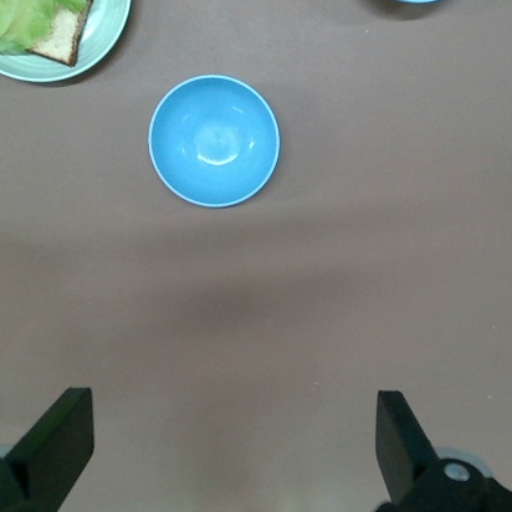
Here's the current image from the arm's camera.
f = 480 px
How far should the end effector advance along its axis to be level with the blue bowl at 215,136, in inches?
Around 15.1in
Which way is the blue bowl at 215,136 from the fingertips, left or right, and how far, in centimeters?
Left by 4.8cm
